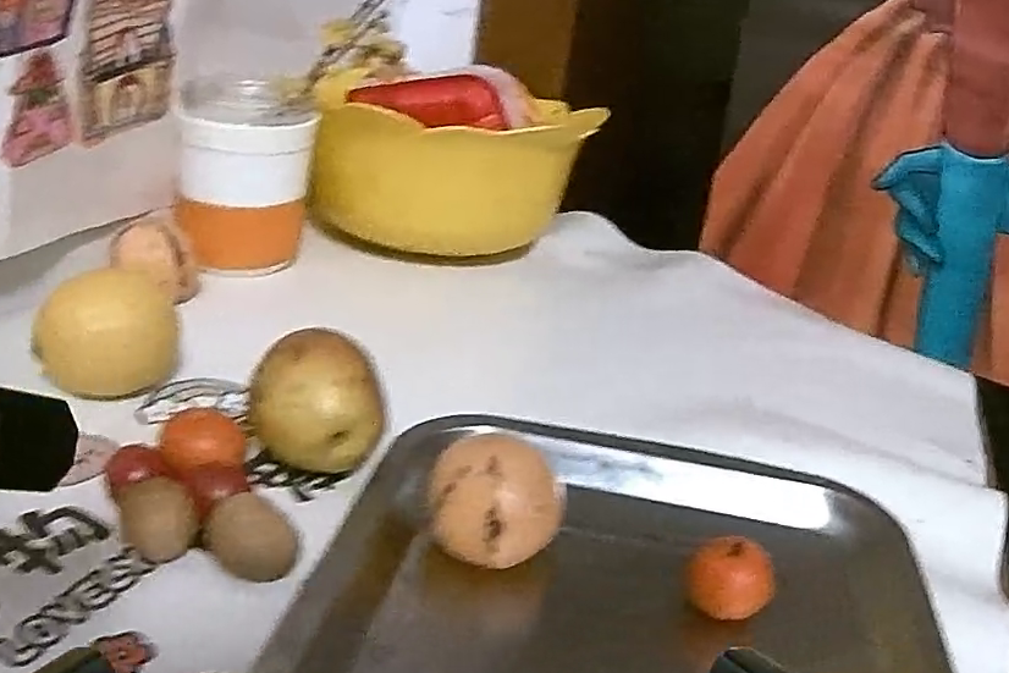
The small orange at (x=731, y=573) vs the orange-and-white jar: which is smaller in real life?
The small orange

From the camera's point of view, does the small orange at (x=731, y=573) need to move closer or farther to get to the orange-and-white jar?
Farther

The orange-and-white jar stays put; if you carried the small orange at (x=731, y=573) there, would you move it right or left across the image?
Left

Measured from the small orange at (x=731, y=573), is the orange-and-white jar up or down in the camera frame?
Up

